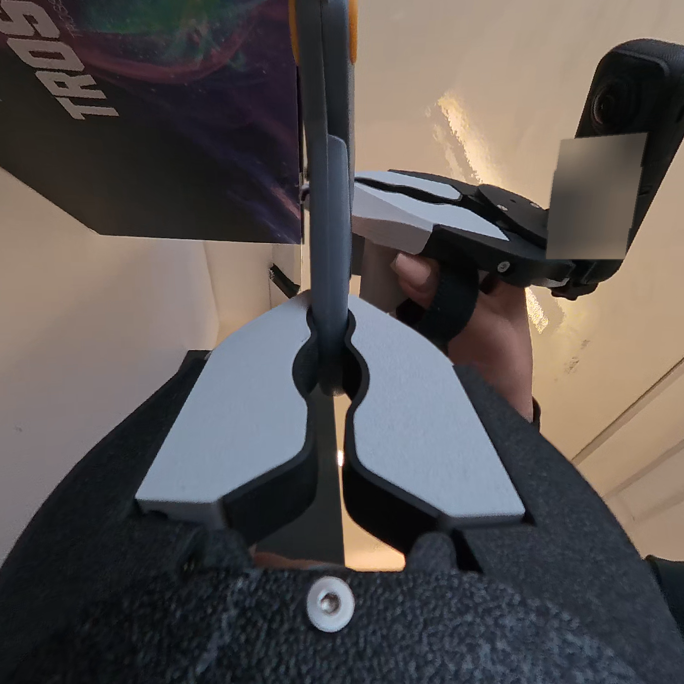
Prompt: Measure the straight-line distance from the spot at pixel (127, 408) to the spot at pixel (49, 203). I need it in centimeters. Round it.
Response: I'd say 25 centimeters.

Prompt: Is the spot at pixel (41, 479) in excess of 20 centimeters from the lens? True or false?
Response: true

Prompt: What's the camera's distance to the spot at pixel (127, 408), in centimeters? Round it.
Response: About 48 centimeters from the camera.

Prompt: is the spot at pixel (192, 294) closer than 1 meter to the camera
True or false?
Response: true

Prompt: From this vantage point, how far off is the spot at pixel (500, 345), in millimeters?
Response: That's 216 millimeters.

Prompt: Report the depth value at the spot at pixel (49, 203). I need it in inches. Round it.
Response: The spot at pixel (49, 203) sits about 13 inches away.

